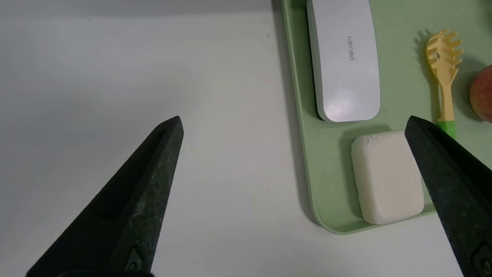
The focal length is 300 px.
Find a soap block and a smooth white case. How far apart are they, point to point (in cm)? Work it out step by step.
Soap block: at (388, 181), depth ≈ 28.1 cm
Smooth white case: at (339, 12), depth ≈ 27.8 cm
Offset across the image ≈ 16.5 cm
Depth offset = 28.1 − 27.8 = 0.3 cm
Straight-line distance = √(offset across the image² + depth offset²) = √(16.5² + 0.3²) = 16.5 cm
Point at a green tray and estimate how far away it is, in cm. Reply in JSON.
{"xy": [423, 1], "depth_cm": 34.4}
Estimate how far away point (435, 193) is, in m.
0.101
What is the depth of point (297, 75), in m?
0.282
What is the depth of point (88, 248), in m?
0.066
